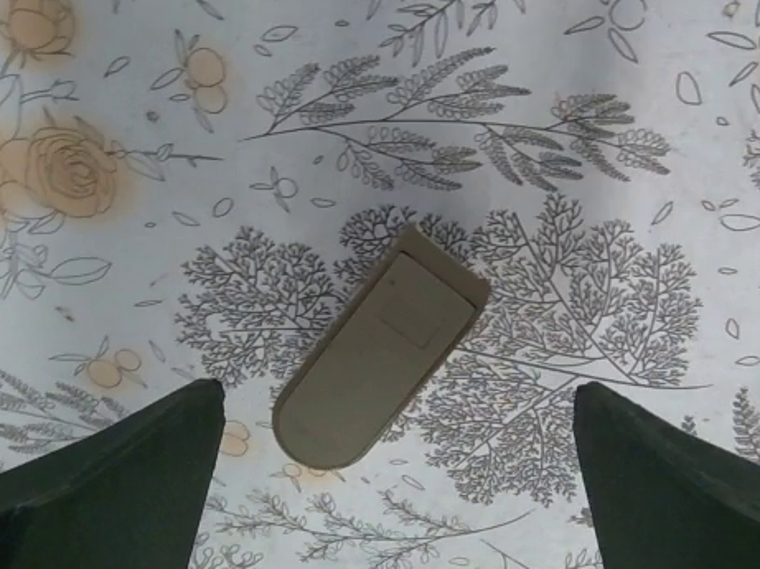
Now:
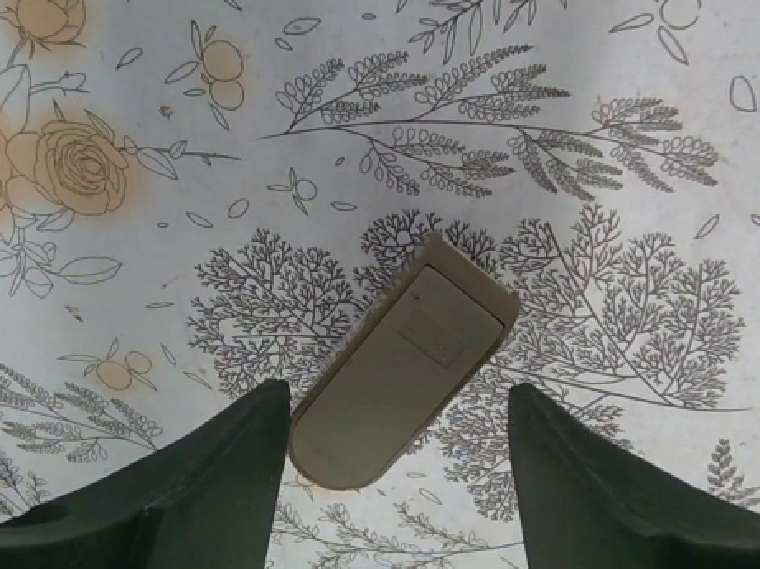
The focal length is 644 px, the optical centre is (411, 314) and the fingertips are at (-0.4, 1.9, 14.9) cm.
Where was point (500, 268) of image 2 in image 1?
[472, 257]
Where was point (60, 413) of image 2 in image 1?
[51, 413]
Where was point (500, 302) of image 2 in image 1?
[470, 285]
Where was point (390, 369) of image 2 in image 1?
[367, 352]
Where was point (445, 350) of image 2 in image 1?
[421, 331]
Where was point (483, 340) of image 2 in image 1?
[456, 321]
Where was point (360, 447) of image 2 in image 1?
[341, 427]
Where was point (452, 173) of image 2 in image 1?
[424, 169]
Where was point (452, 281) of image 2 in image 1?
[425, 266]
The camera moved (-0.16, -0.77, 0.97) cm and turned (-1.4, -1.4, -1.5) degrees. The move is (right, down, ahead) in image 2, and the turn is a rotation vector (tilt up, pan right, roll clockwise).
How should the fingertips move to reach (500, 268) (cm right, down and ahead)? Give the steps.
Same point in image 1: (472, 257)
Lens distortion: small
With the camera's turn undone = (472, 257) rotated by (1.4, 1.4, 1.5) degrees = (490, 243)
Disparity in y = 243 − 268 = -25 px
Pixels from centre = 243 − 314 = -71 px
Depth = (focal length × move down − pixels from centre × move ahead) ÷ disparity = (644 × (-0.77) − (-71) × 0.97) ÷ (-25) = (-495.88 − (-68.87)) ÷ (-25) = -427.01 ÷ (-25) = 17.1 cm
Right of the camera = (x − centre x) × depth ÷ focal length = (500 − 411) × 17.1 ÷ 644 = 2.4 cm
Down from the camera = (y − centre y) × depth ÷ focal length = (268 − 314) × 17.1 ÷ 644 = -1.2 cm
From the fingertips = (right, down, depth) − fingertips = (2.4, -1.2, 17.1) − (-0.4, 1.9, 14.9) = (2.8, -3.1, 2.2) cm
Would the fingertips close on that exact spot? no
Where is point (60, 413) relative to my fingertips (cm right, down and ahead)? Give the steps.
Same point in image 1: (51, 413)
Lens distortion: small
With the camera's turn undone = (51, 413) rotated by (1.4, 1.4, 1.5) degrees = (70, 387)
Disparity in y = 387 − 413 = -26 px
Pixels from centre = 387 − 314 = 73 px
Depth = (focal length × move down − pixels from centre × move ahead) ÷ disparity = (644 × (-0.77) − 73 × 0.97) ÷ (-26) = (-495.88 − 70.81) ÷ (-26) = -566.69 ÷ (-26) = 21.8 cm
Right of the camera = (x − centre x) × depth ÷ focal length = (60 − 411) × 21.8 ÷ 644 = -11.9 cm
Down from the camera = (y − centre y) × depth ÷ focal length = (413 − 314) × 21.8 ÷ 644 = 3.4 cm
From the fingertips = (right, down, depth) − fingertips = (-11.9, 3.4, 21.8) − (-0.4, 1.9, 14.9) = (-11.5, 1.5, 6.9) cm
Would the fingertips close on that exact spot? no
